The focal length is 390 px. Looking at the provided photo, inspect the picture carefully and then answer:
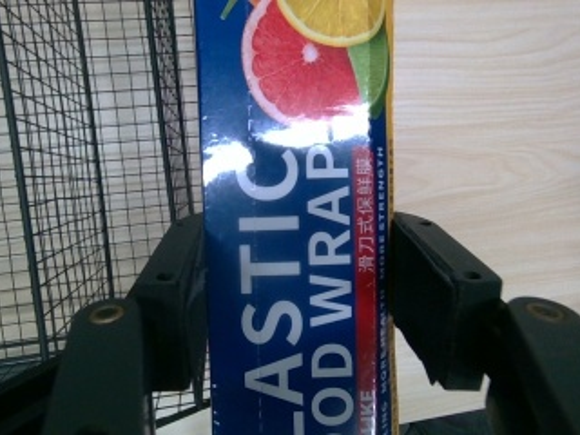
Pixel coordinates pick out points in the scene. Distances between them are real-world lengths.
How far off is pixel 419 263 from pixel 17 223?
1.131 feet

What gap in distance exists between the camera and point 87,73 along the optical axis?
12.24 inches

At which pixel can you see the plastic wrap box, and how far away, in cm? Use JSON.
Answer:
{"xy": [294, 209], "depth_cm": 8.7}

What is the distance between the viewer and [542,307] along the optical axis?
71 mm

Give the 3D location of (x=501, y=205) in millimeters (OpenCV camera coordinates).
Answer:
(208, -12, 404)

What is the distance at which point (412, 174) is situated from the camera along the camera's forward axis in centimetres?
38.1

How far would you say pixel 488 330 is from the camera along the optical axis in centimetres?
7.4

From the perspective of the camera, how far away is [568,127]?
0.411m

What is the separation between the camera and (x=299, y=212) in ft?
0.286

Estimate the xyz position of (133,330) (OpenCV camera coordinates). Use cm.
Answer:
(-2.5, 1.8, 6.2)

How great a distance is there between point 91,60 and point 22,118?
74 mm

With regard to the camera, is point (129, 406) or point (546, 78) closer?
point (129, 406)

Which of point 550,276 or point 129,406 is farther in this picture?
point 550,276

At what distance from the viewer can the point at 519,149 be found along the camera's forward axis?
1.320 ft

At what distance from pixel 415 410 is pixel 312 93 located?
16.44 inches

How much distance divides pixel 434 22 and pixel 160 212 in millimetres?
302

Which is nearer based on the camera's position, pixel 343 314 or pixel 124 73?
pixel 343 314

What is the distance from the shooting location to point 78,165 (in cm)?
31.8
